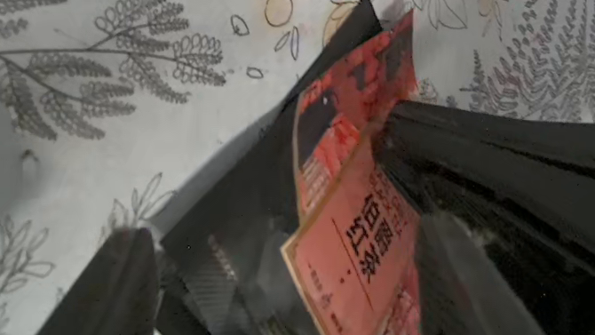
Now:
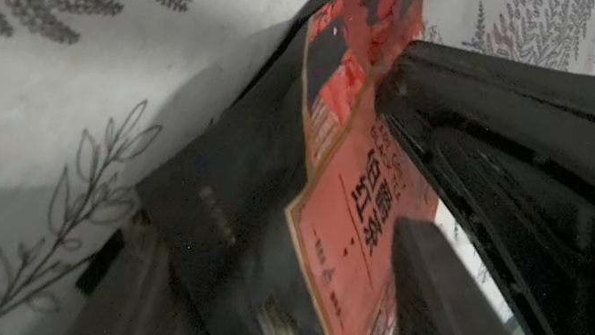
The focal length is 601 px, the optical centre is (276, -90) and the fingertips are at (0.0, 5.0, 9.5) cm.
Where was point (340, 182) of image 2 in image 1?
[333, 224]
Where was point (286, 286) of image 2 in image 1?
[286, 308]
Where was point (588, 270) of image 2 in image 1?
[569, 290]
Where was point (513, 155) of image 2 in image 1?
[479, 195]
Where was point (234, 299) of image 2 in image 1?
[237, 316]
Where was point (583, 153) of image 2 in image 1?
[533, 190]
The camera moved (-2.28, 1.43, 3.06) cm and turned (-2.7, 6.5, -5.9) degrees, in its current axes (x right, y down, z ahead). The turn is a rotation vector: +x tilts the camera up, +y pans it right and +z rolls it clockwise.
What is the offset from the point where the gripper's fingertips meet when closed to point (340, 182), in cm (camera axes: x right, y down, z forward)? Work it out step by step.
In image 1: (333, 224)
Lens distortion: small
Without the rotation = (333, 224) rotated by (2.7, -6.5, 5.9) degrees = (234, 189)
Parallax in x = 234 - 340 = -106 px
Pixels from centre = 234 - 276 = -42 px
Depth = (focal length * move right - pixels from centre * move ahead) / parallax = (601 * (-2.28) - (-42) * 3.06) / (-106) = (-1370.28 - (-128.52)) / (-106) = -1241.76 / (-106) = 11.7 cm
Right of the camera ~ 1.3 cm
Down from the camera ~ 4.9 cm
From the fingertips = (right, down, depth) - fingertips = (1.3, 4.9, 11.7) - (0.0, 5.0, 9.5) = (1.3, -0.1, 2.2) cm
Between the fingers? no
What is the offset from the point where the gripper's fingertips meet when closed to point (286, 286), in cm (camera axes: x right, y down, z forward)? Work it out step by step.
In image 1: (286, 308)
Lens distortion: small
Without the rotation = (286, 308) rotated by (2.7, -6.5, 5.9) degrees = (180, 267)
Parallax in x = 180 - 286 = -106 px
Pixels from centre = 180 - 276 = -96 px
Depth = (focal length * move right - pixels from centre * move ahead) / parallax = (601 * (-2.28) - (-96) * 3.06) / (-106) = (-1370.28 - (-293.76)) / (-106) = -1076.52 / (-106) = 10.2 cm
Right of the camera ~ 0.2 cm
Down from the camera ~ 6.0 cm
From the fingertips = (right, down, depth) - fingertips = (0.2, 6.0, 10.2) - (0.0, 5.0, 9.5) = (0.2, 1.0, 0.7) cm
Between the fingers? maybe
